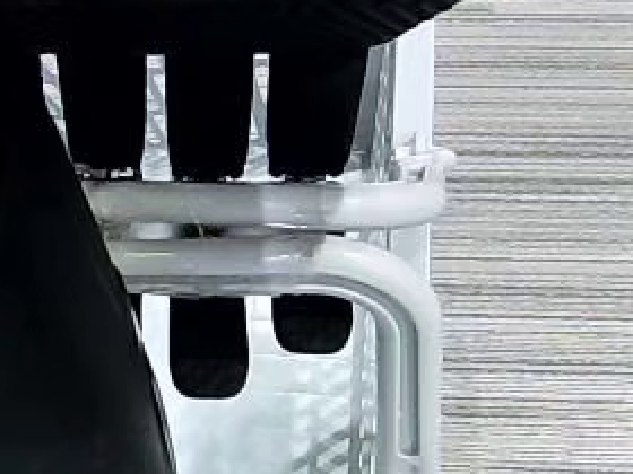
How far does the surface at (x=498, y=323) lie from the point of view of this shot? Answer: 0.715 m
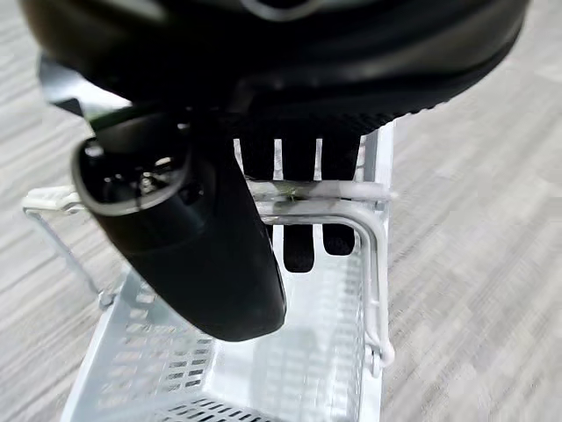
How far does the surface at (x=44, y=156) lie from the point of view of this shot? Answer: 0.909 m
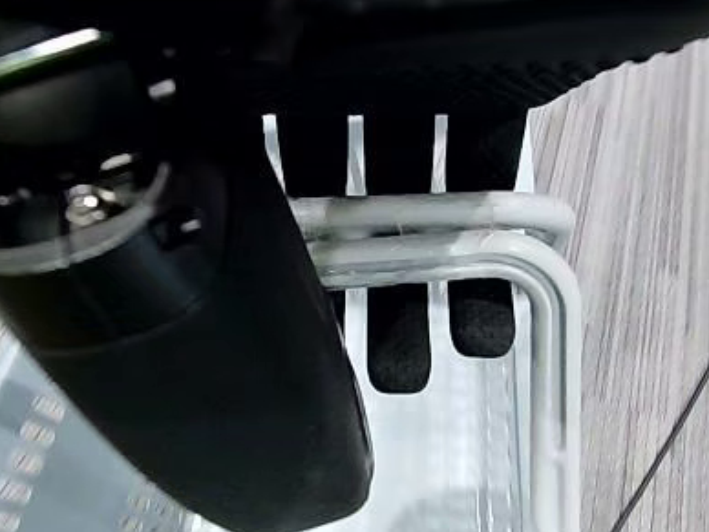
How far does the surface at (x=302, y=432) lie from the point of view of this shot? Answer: 0.079 m
